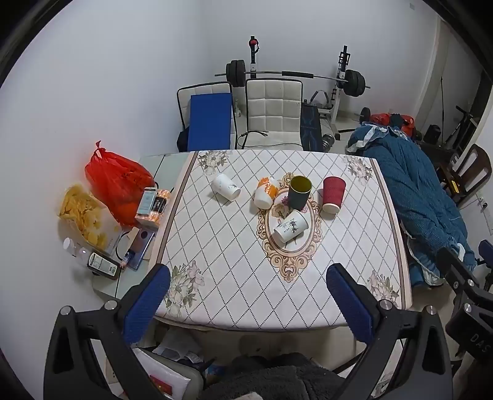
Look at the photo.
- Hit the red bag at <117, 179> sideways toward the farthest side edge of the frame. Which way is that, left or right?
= right
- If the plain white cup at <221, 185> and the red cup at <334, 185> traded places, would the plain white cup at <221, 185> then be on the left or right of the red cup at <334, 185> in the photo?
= right
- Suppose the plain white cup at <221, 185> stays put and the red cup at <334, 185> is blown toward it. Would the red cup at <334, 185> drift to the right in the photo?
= no
